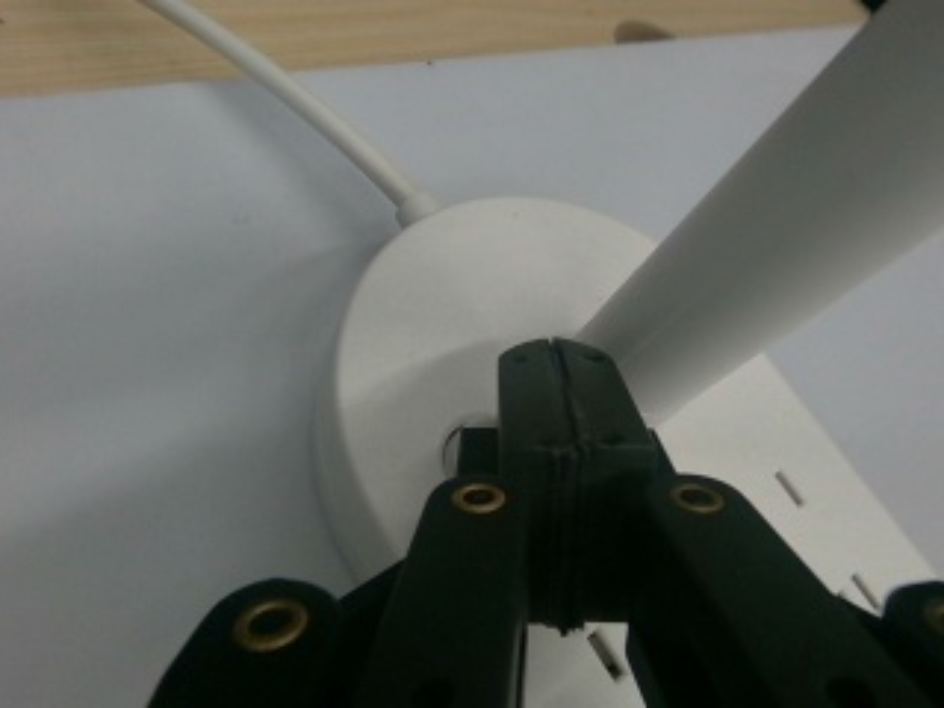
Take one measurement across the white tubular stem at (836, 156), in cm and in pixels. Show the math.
Actual span: about 2.1 cm
Endpoints: (797, 99), (902, 252)
Apparent span = sqrt((902 - 797)^2 + (252 - 99)^2) = 186 px
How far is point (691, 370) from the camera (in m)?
0.084
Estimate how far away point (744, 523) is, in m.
0.066
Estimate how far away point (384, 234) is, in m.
0.163
